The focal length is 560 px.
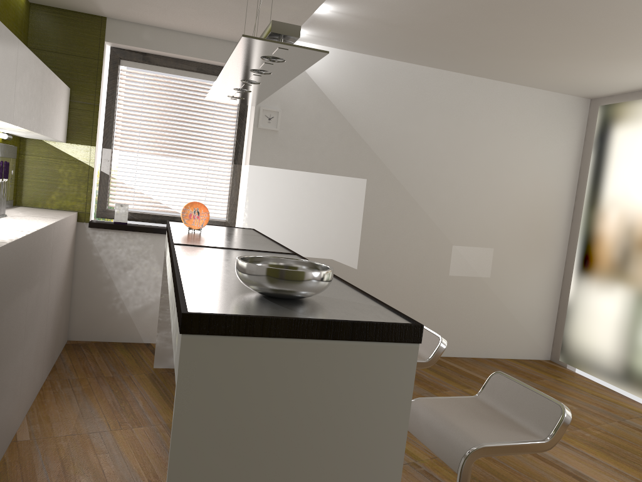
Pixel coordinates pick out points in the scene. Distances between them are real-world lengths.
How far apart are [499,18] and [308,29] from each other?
59.0 inches

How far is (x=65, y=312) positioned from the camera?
173 inches

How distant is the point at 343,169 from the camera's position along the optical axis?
506cm

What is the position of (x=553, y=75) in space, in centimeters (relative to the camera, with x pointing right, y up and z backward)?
(207, 147, -496)

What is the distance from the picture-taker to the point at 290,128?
4.88 metres

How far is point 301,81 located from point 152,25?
1.31 metres

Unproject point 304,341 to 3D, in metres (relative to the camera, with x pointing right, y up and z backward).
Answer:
(-0.04, -0.26, -1.47)

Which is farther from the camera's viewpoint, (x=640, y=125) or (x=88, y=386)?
(x=640, y=125)

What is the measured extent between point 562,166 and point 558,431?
4422 millimetres

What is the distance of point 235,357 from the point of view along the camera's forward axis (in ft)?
4.66

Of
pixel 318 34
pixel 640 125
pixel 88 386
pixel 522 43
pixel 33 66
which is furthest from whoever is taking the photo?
pixel 640 125

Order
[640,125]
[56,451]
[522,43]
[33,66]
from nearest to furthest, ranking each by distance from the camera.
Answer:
[56,451] → [33,66] → [522,43] → [640,125]

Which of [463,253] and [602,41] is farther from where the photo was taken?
[463,253]

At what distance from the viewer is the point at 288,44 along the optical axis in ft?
6.66

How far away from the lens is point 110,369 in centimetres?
411

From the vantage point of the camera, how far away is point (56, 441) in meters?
2.95

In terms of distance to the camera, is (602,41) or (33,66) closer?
(33,66)

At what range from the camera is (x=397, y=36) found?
14.2 ft

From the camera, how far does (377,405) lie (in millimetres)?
1549

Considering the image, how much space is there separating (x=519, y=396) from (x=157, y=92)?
398 centimetres

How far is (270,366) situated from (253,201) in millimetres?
3503

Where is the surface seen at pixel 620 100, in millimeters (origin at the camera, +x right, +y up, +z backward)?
(2873, 1348, -5325)

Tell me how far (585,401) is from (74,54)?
507 cm
